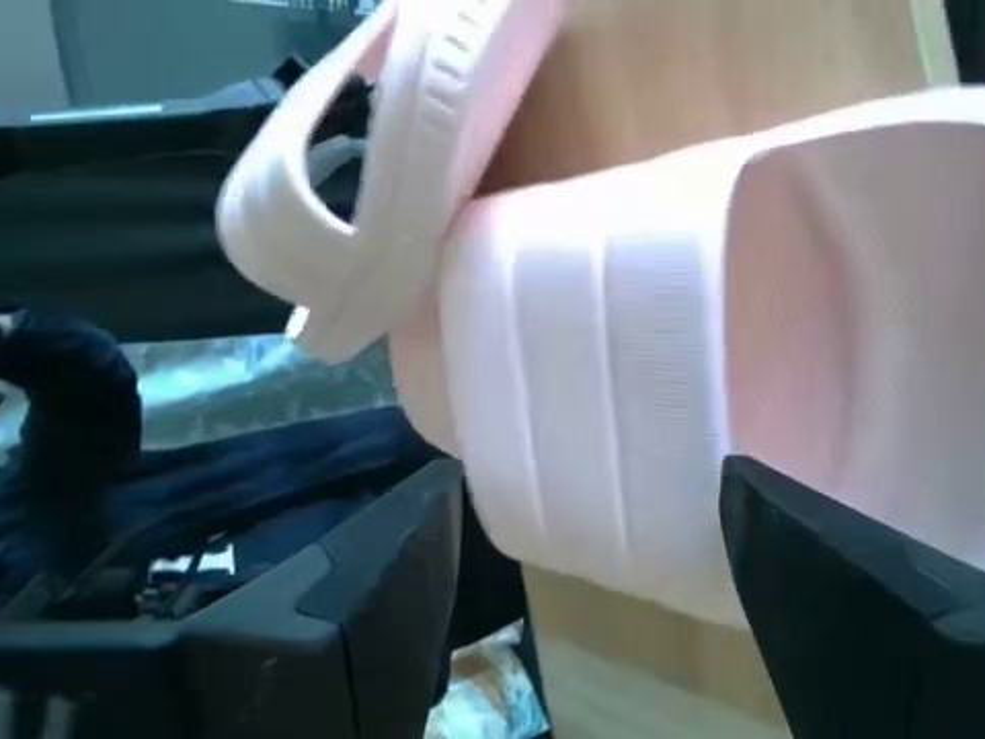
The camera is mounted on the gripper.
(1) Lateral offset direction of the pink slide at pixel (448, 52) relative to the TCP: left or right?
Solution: I'd say left.
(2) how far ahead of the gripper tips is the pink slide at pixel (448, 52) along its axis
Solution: Something like 6.5 cm.
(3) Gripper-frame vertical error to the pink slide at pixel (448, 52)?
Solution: Shift 7.0 cm up.
